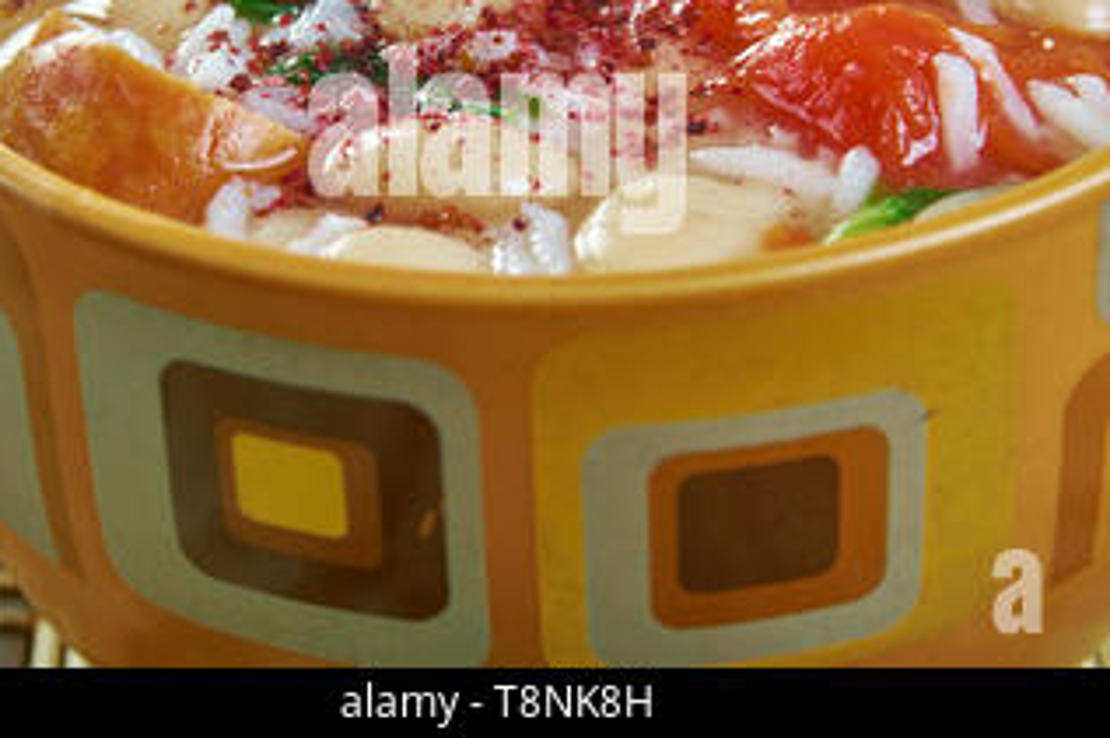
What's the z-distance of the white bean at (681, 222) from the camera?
0.268 meters
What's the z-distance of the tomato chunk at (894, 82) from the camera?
0.284 meters
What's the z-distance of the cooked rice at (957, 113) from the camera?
0.284 meters
